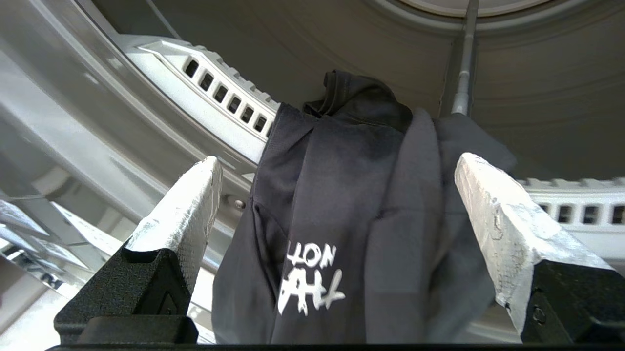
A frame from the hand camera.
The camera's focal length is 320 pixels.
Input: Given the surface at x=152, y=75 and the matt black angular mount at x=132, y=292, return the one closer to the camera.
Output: the matt black angular mount at x=132, y=292
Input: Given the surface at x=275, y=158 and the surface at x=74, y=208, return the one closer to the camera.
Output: the surface at x=275, y=158
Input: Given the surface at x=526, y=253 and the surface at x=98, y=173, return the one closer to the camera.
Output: the surface at x=526, y=253
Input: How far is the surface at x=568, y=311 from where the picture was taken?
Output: 6.3 centimeters
